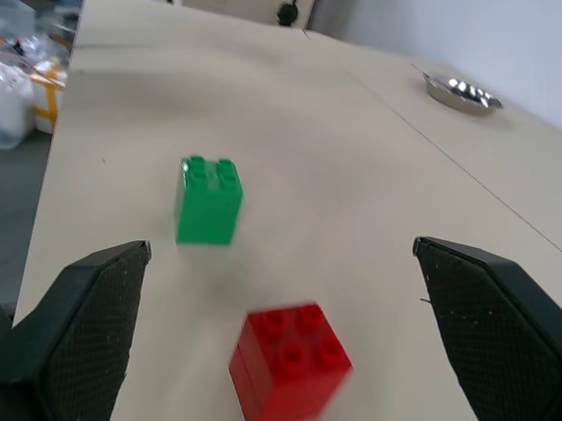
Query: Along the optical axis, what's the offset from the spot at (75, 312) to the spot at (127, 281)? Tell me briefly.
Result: Looks like 0.024m.
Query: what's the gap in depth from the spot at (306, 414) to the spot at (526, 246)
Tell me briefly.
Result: Looks like 0.177m.
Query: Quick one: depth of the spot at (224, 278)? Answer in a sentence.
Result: Its depth is about 0.210m.
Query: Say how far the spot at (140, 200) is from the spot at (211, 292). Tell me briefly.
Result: Straight line: 0.084m.
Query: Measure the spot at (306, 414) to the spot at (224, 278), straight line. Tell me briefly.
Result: About 0.083m apart.
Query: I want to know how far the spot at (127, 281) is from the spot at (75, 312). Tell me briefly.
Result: About 0.024m.
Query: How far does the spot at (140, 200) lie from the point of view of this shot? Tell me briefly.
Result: About 0.243m.
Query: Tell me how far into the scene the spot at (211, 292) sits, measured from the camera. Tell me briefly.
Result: Roughly 0.200m from the viewpoint.
